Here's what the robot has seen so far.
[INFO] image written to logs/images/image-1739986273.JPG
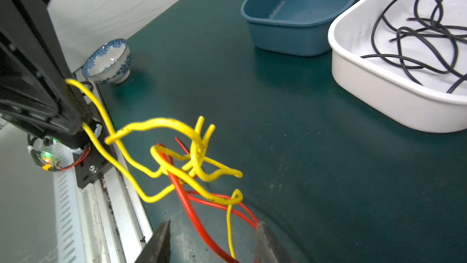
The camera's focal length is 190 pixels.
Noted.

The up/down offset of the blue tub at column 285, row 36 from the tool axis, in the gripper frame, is 6.4 cm up.
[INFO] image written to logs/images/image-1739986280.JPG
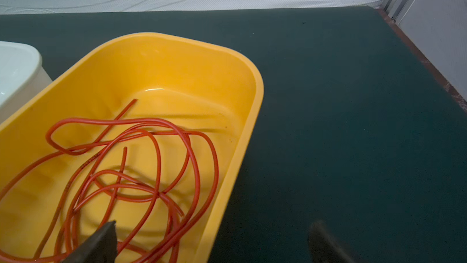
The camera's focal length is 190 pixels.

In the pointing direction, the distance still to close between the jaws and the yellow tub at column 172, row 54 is 14.6 cm.
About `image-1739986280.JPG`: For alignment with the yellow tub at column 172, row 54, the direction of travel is left.
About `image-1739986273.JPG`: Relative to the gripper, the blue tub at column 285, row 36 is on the right.
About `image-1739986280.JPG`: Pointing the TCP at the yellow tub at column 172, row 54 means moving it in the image up.
